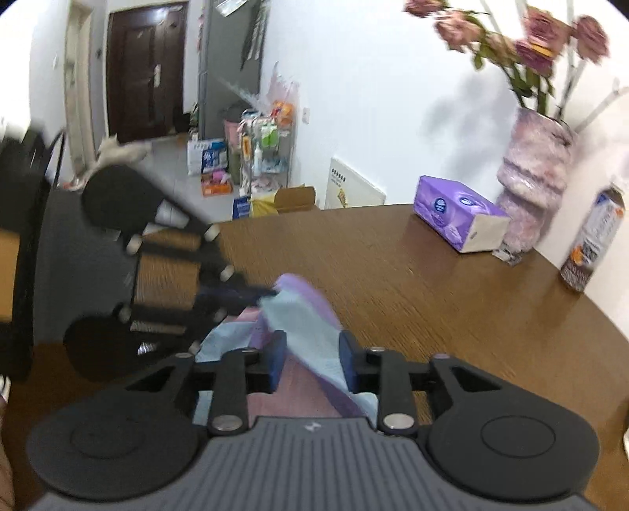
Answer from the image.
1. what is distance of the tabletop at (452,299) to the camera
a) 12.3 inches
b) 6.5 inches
a
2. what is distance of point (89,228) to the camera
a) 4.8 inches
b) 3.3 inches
a
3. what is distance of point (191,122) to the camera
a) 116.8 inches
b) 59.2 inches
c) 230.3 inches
a
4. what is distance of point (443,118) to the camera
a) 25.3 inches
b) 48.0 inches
a
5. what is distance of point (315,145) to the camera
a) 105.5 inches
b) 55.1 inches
b
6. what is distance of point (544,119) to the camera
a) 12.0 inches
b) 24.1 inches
a
